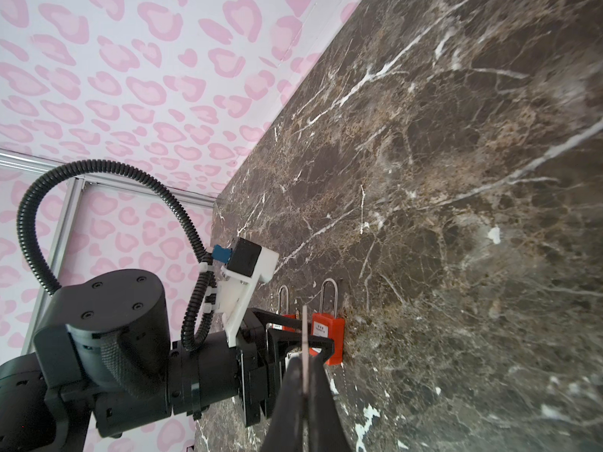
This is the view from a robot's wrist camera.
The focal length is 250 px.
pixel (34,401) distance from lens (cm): 17.7
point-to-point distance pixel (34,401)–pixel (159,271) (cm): 71.5
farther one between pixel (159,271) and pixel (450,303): pixel (159,271)
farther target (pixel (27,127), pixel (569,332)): pixel (27,127)
